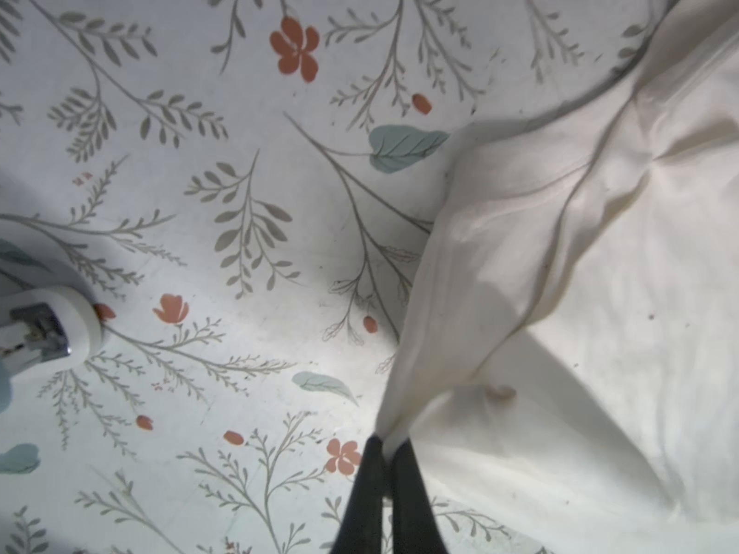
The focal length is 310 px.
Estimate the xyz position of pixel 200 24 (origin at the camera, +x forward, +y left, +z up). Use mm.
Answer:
(110, 58, 82)

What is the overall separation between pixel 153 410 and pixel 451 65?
18.1 cm

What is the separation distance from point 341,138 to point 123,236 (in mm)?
89

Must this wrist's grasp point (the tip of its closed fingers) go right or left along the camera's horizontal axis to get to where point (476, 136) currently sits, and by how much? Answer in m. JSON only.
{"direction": "right", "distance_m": 0.040}

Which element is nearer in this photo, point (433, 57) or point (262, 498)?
point (433, 57)

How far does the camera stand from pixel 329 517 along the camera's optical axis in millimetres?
158

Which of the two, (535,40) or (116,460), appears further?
(116,460)

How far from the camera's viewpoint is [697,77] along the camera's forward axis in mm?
118

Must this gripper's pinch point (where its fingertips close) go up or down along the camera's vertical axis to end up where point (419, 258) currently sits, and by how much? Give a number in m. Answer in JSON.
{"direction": "up", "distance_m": 0.059}

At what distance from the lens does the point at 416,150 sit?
0.410 feet

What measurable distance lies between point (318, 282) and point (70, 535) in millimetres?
155

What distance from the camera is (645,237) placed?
0.126 metres

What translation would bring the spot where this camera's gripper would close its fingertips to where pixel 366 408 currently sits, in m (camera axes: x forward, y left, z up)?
(0.053, 0.005, -0.007)

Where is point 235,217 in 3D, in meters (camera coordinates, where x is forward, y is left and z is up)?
(0.125, 0.052, 0.022)

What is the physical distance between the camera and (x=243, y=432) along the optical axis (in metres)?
0.144

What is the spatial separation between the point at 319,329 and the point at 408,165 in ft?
0.246

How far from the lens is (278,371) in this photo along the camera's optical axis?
139mm

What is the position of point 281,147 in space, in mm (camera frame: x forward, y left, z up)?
(121, 33, 46)

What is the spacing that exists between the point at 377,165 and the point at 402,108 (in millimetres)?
22

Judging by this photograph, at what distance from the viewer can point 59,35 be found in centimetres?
10.8

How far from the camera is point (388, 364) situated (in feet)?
0.472

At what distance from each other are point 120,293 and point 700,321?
0.806 feet

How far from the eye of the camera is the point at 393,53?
0.385ft

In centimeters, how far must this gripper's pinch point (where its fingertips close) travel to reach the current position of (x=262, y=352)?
6.9
